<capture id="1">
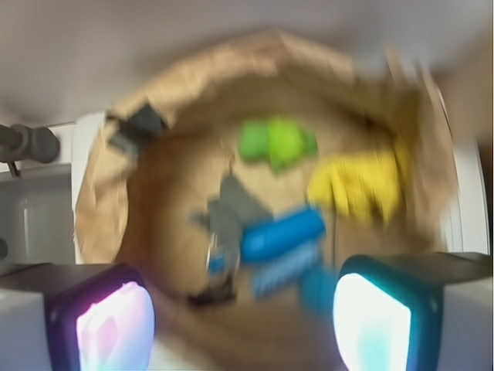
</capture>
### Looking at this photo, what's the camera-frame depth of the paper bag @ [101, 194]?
Around 163 mm.

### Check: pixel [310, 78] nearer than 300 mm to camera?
Yep.

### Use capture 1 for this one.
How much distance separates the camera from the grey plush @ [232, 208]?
Around 218 mm.

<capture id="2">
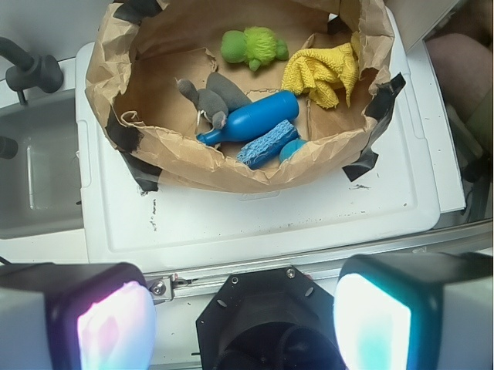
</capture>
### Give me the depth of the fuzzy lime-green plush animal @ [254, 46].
Around 269 mm.

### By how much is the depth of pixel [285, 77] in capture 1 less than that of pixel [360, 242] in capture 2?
61 mm.

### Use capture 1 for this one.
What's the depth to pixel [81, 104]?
Around 265 mm.

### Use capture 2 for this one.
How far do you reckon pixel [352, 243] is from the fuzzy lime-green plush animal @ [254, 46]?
Around 241 mm.

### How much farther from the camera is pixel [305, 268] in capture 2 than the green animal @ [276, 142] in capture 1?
49 mm.

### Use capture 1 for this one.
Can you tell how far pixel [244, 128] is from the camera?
Around 236 mm.

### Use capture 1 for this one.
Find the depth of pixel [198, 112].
Around 253 mm.

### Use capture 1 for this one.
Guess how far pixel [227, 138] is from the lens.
Around 263 mm.

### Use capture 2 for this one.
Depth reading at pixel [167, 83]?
Around 303 mm.

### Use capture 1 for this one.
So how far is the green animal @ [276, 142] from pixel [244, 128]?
Around 33 mm.

